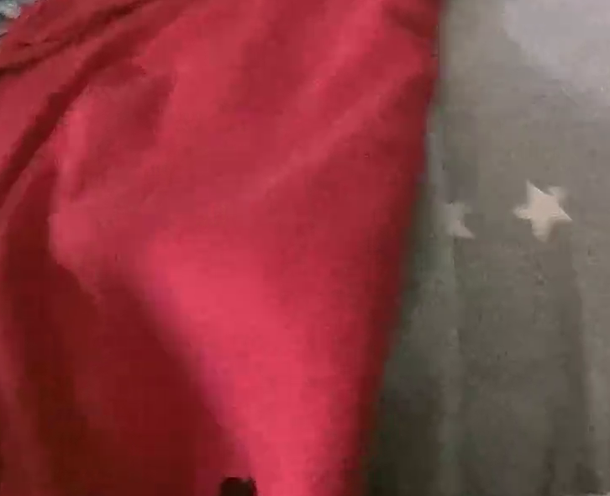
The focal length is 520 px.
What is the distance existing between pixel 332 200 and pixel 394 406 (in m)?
0.05

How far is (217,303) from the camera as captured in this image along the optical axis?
0.426ft

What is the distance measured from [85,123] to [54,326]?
9.5 cm

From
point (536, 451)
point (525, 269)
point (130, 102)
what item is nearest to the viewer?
point (536, 451)

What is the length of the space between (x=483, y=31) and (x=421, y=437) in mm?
154

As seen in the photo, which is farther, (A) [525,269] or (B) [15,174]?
(B) [15,174]

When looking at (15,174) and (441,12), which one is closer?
(441,12)

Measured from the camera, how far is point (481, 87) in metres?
0.17

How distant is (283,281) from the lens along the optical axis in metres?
0.12

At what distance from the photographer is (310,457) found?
0.09 m

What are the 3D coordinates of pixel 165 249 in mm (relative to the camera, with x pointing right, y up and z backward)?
(-41, 0, -150)

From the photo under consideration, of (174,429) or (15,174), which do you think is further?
(15,174)

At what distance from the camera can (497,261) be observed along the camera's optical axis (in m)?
0.14

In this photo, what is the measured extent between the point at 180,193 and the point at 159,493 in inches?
3.73

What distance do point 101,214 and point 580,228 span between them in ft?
0.51

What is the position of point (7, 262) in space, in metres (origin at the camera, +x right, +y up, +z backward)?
(-0.123, -0.001, -0.190)

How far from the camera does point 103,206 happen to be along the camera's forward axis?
0.591ft

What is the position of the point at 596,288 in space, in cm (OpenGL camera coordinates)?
(7.7, -0.7, -12.1)

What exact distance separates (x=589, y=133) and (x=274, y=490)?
0.14 metres

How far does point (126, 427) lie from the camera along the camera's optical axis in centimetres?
14.5

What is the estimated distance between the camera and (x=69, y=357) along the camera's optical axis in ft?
0.55

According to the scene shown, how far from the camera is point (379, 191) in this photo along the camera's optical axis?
0.427 feet

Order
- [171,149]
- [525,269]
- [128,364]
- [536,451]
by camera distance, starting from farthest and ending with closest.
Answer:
1. [171,149]
2. [128,364]
3. [525,269]
4. [536,451]
